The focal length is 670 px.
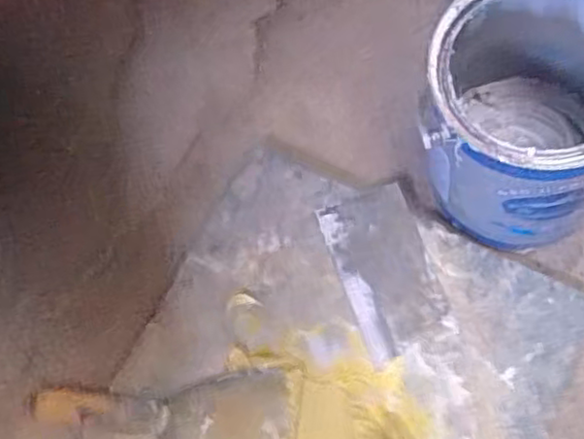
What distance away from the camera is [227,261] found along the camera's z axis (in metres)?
0.570

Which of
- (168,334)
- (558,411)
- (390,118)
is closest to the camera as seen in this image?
(558,411)

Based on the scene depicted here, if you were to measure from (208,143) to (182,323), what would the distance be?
165mm

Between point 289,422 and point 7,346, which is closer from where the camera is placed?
point 289,422

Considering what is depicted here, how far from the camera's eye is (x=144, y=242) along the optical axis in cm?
59.0

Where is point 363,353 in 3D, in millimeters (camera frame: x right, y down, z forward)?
(57, 106, 522)

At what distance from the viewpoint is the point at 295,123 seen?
0.620 m

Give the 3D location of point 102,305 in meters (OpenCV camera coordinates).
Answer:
(-0.153, 0.072, 0.571)

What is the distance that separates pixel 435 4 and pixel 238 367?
0.392 meters

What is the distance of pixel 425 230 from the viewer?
1.831 ft

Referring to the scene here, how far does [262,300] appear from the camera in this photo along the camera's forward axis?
1.810ft

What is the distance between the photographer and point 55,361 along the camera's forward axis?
21.84 inches

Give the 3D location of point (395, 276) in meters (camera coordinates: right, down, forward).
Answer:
(0.085, 0.047, 0.542)

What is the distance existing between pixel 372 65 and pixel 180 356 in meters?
0.318

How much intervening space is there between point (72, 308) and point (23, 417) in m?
0.091

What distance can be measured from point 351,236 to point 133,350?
7.82 inches

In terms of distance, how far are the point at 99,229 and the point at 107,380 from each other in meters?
0.130

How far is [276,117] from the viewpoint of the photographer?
62.5 cm

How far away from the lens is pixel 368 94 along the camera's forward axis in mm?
627

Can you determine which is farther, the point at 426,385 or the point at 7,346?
the point at 7,346

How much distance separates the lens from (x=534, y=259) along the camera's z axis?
544mm

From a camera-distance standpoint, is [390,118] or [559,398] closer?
[559,398]

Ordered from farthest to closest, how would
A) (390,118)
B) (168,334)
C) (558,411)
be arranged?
1. (390,118)
2. (168,334)
3. (558,411)
